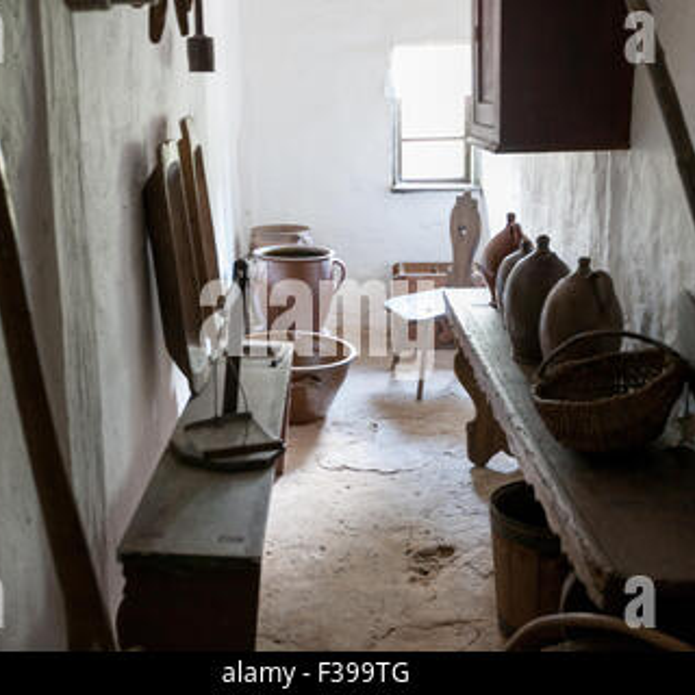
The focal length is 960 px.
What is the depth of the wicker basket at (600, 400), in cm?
217.2
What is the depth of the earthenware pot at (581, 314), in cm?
257.4
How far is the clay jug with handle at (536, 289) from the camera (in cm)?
298.4
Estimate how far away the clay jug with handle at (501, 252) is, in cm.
379.3
